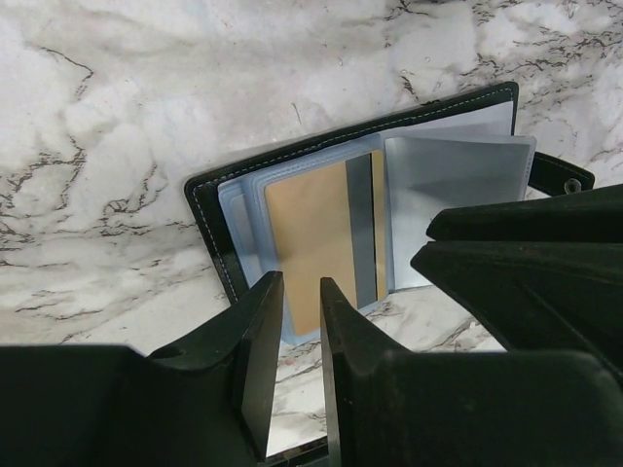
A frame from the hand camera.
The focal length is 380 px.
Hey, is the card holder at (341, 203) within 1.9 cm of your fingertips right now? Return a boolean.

False

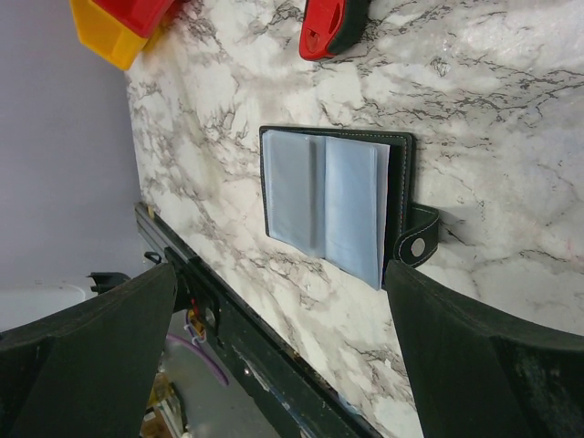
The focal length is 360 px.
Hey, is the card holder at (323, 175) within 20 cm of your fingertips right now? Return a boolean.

True

